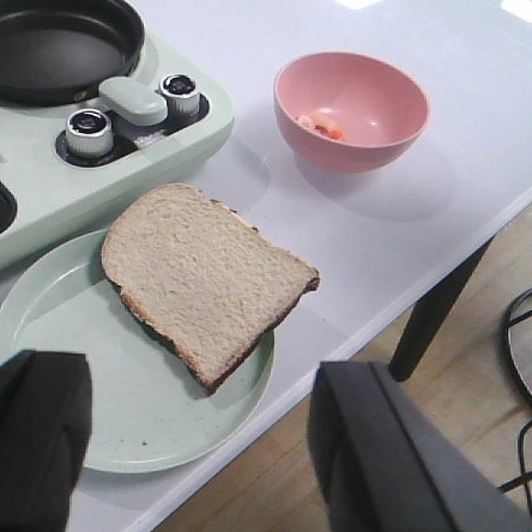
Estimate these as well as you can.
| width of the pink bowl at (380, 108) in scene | 5.2 in |
